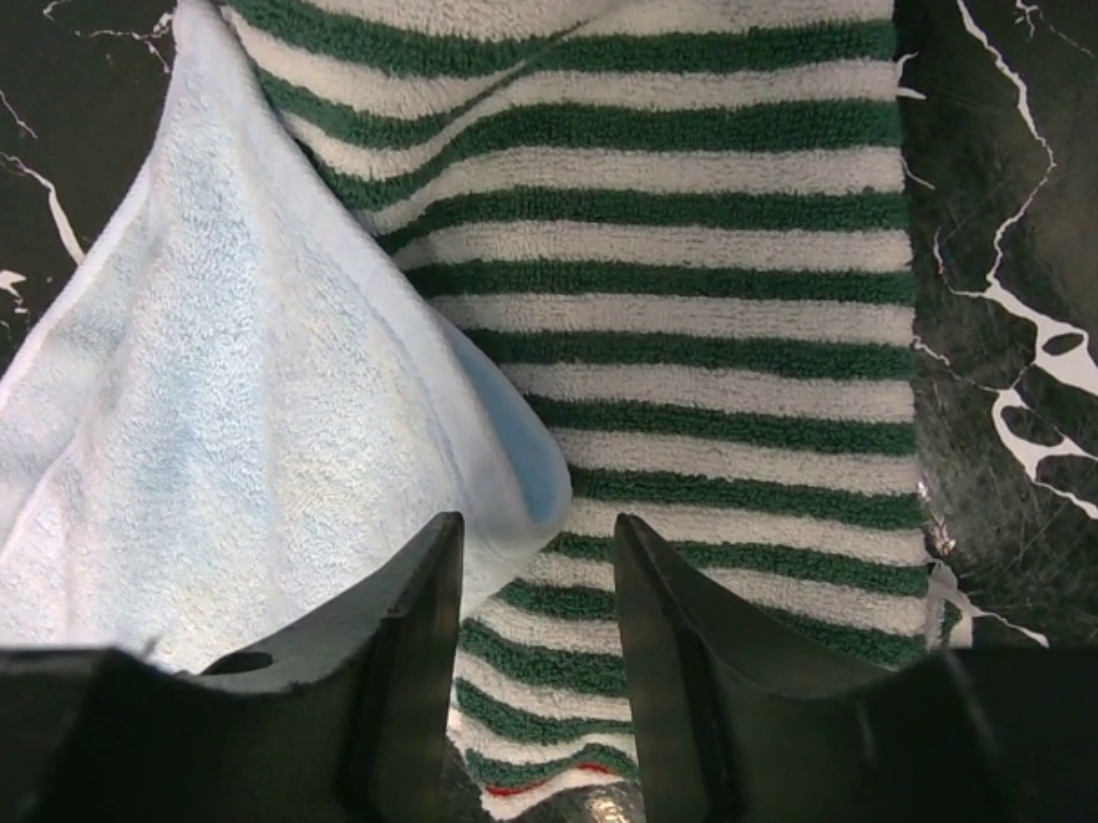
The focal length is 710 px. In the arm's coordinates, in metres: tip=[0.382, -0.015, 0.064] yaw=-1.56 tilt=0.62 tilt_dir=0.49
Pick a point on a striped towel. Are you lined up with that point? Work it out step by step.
Striped towel: at (643, 192)
Spot straight below the gripper: (554, 507)
Error right in the image ≈ 0.014 m
Error up in the image ≈ 0.067 m
Image right, in the arm's axes = (cos(yaw), sin(yaw)) = (cos(-1.56), sin(-1.56)) = (0.011, -1.000)
Image up, in the arm's axes = (-sin(yaw), cos(yaw)) = (1.000, 0.011)
Move = error right × image right + error up × image up = 0.014 × (0.011, -1.000) + 0.067 × (1.000, 0.011) = (0.067, -0.013) m
Goal = tip + move = (0.382, -0.015) + (0.067, -0.013) = (0.449, -0.028) m
Length of the move = √(0.067² + (-0.013)²) = 0.068 m
Lined up (within 0.02 m)? 0.068 ≥ 0.02, so no
